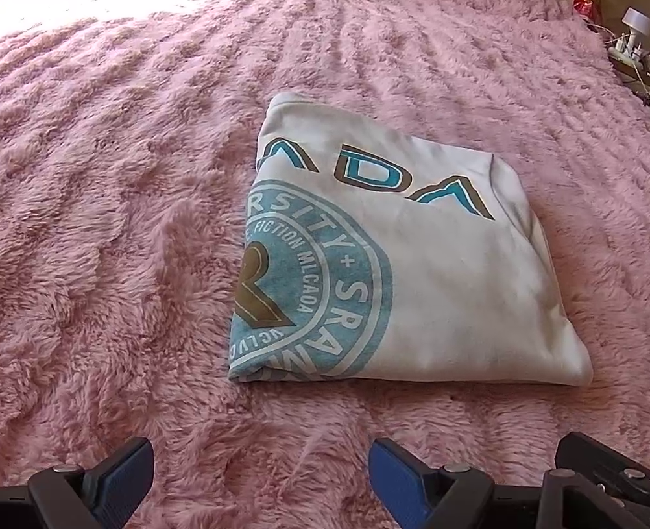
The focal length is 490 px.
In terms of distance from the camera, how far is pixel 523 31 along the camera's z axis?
1230 mm

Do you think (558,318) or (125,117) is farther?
(125,117)

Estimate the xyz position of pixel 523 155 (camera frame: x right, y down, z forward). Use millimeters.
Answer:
(248, -140, 558)

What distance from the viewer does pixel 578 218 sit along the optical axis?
1.539 feet

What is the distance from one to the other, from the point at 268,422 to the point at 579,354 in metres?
0.209

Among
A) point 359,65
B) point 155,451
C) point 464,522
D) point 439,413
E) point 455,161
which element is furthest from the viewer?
point 359,65

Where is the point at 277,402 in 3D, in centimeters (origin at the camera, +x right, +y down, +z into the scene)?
(-2.6, 7.8, 26.6)

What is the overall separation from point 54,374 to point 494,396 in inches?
10.80

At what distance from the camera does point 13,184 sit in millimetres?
377

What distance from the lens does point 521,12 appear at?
54.53 inches

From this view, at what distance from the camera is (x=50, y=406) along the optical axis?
0.233 m

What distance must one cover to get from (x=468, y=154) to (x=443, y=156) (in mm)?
27

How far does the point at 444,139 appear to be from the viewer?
0.533 metres

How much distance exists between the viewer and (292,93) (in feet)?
1.622

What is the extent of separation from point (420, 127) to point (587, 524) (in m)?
0.513

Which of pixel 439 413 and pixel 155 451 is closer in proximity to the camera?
pixel 155 451

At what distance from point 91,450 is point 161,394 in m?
0.051

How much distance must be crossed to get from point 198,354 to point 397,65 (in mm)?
623

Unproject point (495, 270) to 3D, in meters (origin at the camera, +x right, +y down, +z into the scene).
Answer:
(0.118, 0.001, 0.323)

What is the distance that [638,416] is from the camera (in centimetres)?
29.3

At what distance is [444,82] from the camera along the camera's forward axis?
0.700m

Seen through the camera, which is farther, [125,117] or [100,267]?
[125,117]

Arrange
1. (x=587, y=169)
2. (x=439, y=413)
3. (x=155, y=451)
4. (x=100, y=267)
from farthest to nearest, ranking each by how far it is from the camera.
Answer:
(x=587, y=169), (x=100, y=267), (x=439, y=413), (x=155, y=451)
